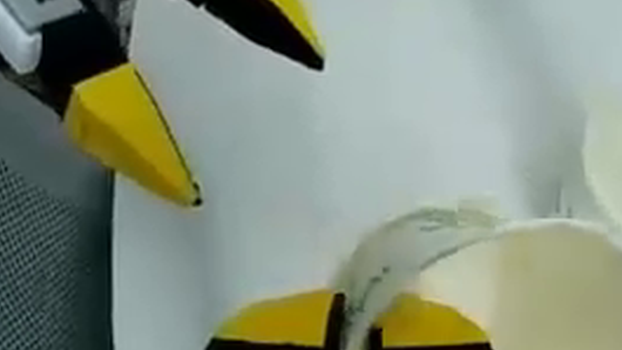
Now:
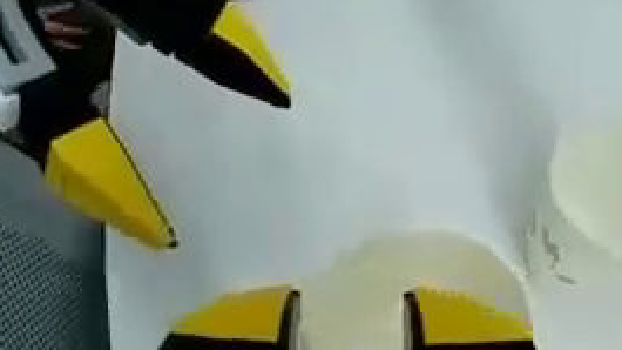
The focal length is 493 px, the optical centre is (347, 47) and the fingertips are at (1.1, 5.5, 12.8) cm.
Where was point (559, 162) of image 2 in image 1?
[589, 144]
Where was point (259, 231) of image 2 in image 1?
[284, 193]
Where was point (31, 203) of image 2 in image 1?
[43, 149]
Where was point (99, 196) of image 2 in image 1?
[122, 145]
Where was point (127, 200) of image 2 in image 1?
[152, 152]
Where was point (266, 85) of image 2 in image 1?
[300, 44]
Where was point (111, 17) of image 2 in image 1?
out of view
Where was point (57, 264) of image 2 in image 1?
[62, 212]
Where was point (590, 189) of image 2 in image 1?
[617, 174]
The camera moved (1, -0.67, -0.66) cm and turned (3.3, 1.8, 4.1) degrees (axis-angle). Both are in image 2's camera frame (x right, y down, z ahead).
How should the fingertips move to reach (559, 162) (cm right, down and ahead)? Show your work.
Same point in image 1: (589, 144)
Lens distortion: too large to triangulate
Estimated depth ≈ 20.0 cm
Right of the camera ≈ 9.4 cm
Down from the camera ≈ 5.1 cm
From the fingertips = (right, down, depth) - fingertips = (9.4, 5.1, 20.0) - (1.1, 5.5, 12.8) = (8.3, -0.4, 7.2) cm
If I closed now, would that point be between the fingertips? no
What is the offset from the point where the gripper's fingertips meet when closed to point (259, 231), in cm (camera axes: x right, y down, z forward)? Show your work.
Same point in image 1: (284, 193)
Lens distortion: too large to triangulate
Estimated depth ≈ 26.7 cm
Right of the camera ≈ -5.1 cm
Down from the camera ≈ 10.6 cm
From the fingertips = (right, down, depth) - fingertips = (-5.1, 10.6, 26.7) - (1.1, 5.5, 12.8) = (-6.2, 5.1, 13.9) cm
If I closed now, would that point be between the fingertips? no
